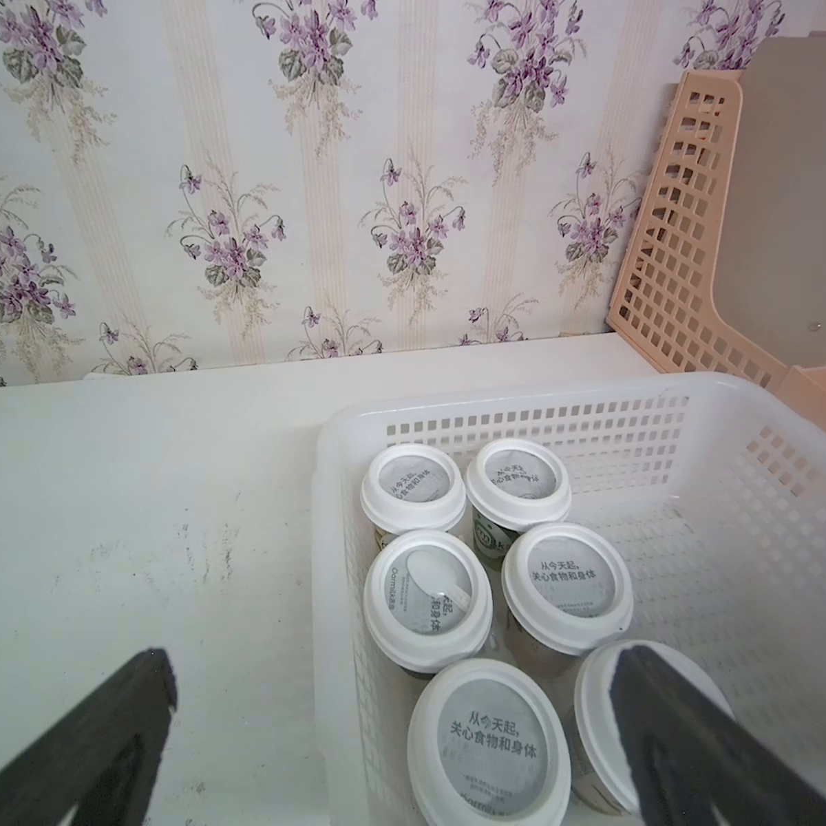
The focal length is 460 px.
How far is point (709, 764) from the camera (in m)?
0.067
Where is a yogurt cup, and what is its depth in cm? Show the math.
Position in the image: (489, 749)
Endpoints: (407, 742), (566, 742)
Size in the image = 566 - 407 = 159 px
True size: about 6.9 cm
Distance = focal length * true size / size in the image = 460 * 6.9 / 159 = 20.0 cm
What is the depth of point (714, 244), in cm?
47.6
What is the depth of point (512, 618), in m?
0.261
